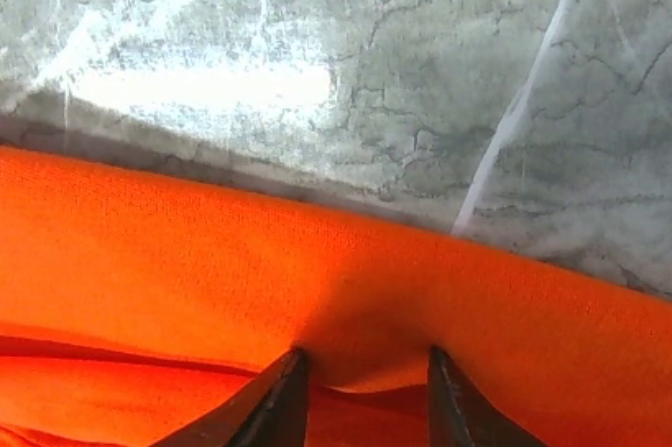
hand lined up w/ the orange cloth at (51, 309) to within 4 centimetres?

No

